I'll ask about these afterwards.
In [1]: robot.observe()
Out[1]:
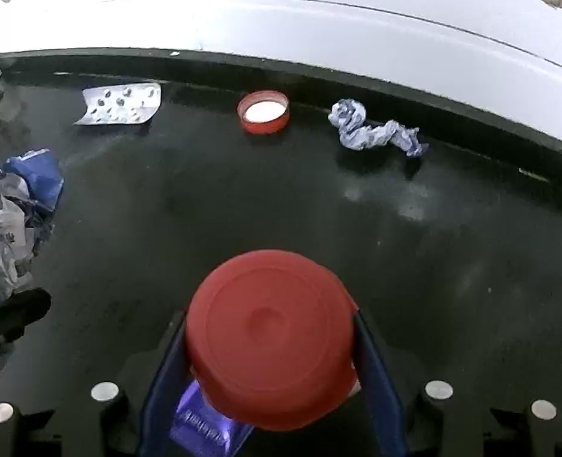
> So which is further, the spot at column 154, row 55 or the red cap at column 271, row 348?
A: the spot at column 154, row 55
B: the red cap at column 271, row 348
A
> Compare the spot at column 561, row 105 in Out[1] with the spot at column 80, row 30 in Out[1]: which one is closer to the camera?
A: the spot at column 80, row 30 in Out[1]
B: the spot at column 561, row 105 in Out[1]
B
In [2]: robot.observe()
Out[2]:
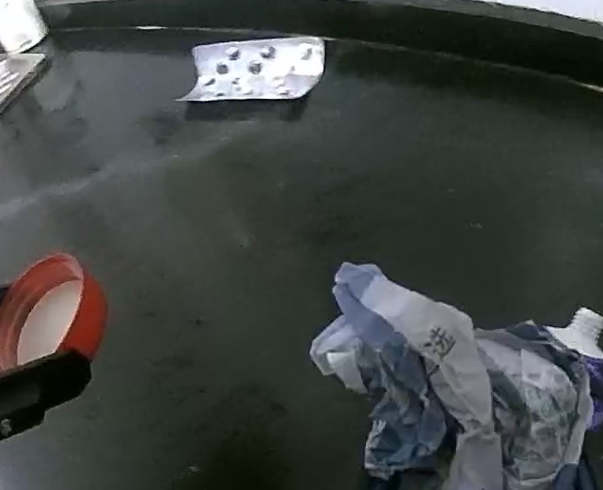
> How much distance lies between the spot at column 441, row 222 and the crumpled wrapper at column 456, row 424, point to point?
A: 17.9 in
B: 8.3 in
B
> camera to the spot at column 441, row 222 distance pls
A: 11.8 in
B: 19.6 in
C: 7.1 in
A
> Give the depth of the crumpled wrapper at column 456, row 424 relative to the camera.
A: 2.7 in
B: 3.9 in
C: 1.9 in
B
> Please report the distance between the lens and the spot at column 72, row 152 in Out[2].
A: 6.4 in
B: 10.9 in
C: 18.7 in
C
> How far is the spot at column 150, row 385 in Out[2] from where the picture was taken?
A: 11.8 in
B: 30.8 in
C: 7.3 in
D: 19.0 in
A
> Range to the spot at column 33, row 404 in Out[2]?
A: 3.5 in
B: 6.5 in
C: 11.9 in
B
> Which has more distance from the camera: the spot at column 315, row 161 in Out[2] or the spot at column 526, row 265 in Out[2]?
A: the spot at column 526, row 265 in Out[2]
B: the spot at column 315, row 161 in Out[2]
B
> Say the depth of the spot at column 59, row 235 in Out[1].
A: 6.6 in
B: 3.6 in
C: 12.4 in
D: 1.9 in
C
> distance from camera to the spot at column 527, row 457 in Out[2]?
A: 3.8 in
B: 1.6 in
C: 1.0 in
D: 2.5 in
A
